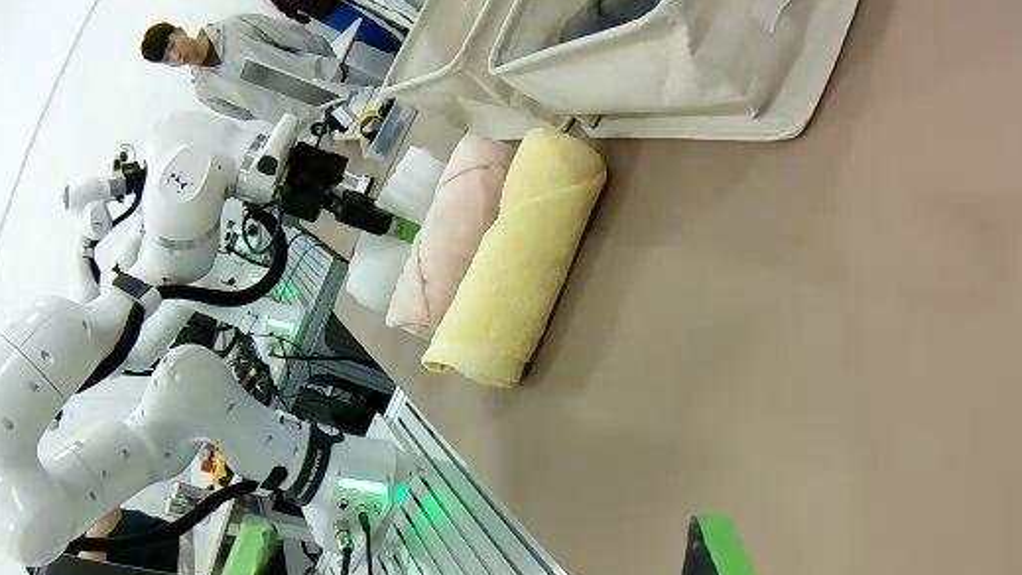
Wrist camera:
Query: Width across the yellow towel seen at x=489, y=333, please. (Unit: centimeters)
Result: 7.2 cm
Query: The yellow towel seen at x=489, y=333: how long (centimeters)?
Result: 20.8 cm
